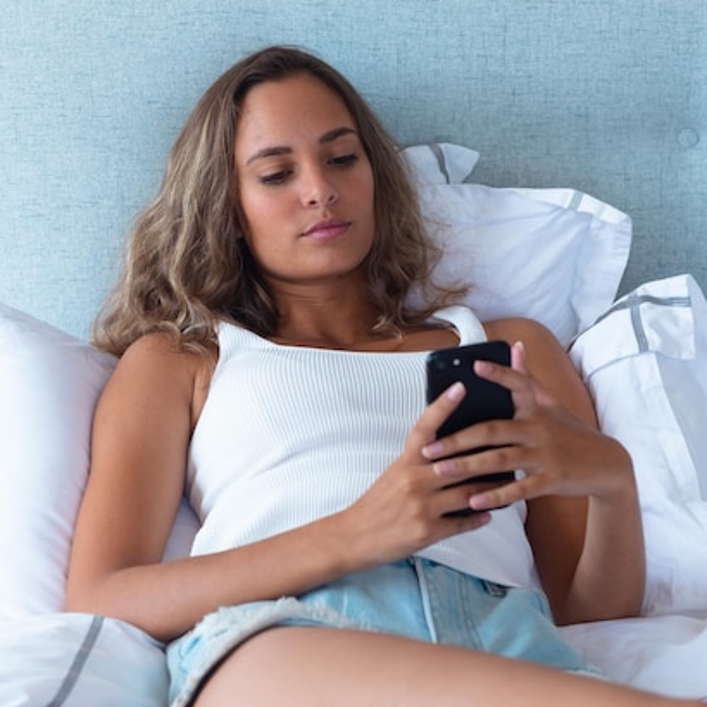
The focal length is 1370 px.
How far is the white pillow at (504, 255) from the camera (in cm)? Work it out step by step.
Edge pixels: (403, 151), (632, 241)
Physical span ≈ 30.8 cm
Span in pixels = √((632 − 403)² + (241 − 151)²) = 246 px
Depth = focal length × physical span ÷ span in pixels = 1370 × 30.8 ÷ 246 = 171.5 cm
